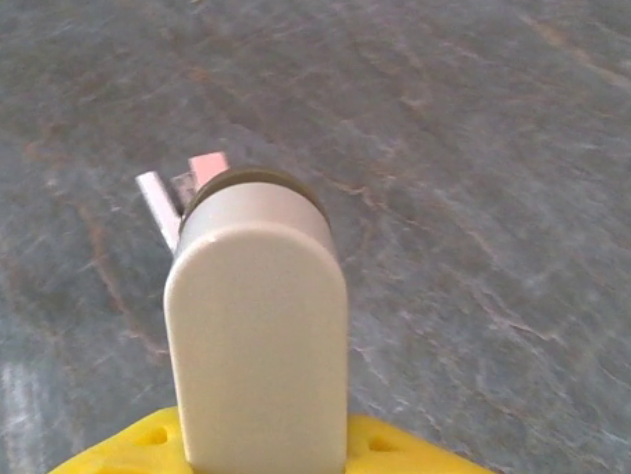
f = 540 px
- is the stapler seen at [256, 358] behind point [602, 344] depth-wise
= nope
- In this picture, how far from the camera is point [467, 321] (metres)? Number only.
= 0.234
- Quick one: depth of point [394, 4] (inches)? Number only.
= 13.5
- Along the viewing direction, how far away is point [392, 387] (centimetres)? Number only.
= 21.9
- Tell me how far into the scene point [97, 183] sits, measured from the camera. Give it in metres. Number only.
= 0.270
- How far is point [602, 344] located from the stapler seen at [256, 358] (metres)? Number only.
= 0.209
